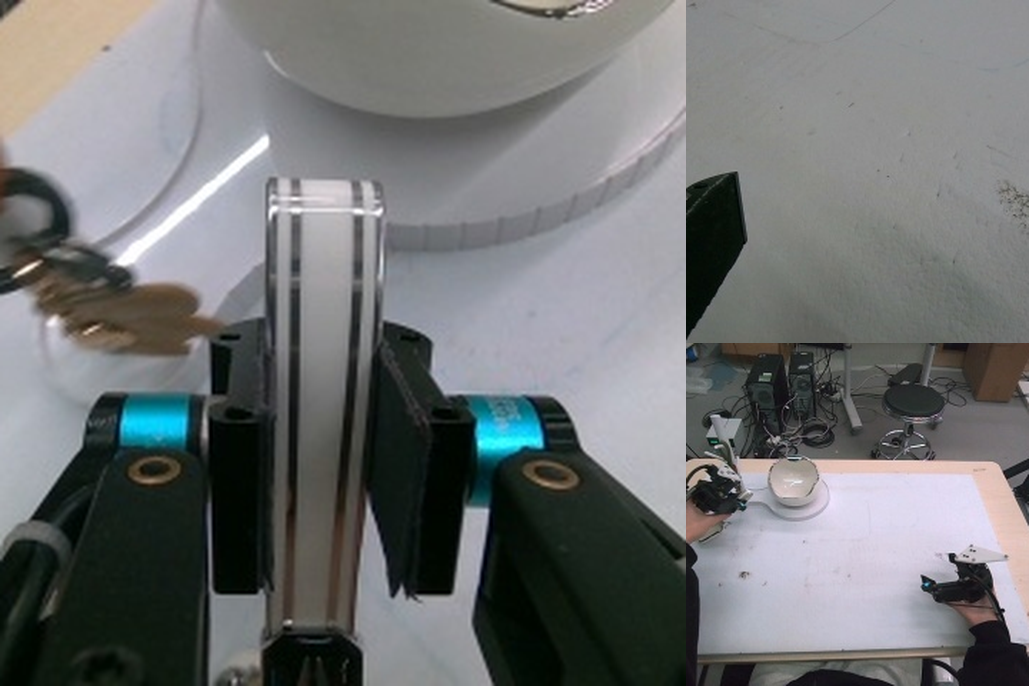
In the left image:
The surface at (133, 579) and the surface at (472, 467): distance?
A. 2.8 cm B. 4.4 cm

B. 4.4 cm

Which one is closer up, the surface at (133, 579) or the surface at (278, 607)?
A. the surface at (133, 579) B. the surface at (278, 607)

A. the surface at (133, 579)

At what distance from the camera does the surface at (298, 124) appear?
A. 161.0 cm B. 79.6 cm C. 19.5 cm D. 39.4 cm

C. 19.5 cm

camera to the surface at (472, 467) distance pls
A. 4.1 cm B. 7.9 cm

B. 7.9 cm

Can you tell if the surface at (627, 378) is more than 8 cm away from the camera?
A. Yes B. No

A. Yes

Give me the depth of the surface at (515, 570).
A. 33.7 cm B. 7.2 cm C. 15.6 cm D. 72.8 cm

B. 7.2 cm

